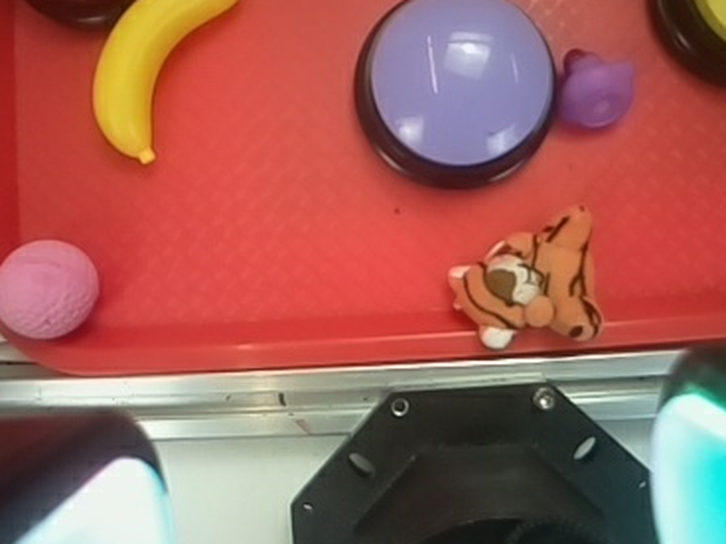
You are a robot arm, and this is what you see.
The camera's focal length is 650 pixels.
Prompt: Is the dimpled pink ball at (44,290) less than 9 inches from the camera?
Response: No.

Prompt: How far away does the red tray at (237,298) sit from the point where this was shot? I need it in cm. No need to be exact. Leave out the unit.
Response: 30

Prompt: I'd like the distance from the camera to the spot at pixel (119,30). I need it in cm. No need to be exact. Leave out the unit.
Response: 28

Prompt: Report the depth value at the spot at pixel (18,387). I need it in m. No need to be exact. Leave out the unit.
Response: 0.31

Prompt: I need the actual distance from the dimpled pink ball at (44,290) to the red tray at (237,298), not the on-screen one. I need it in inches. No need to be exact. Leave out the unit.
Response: 3

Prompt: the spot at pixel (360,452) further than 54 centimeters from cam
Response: No.

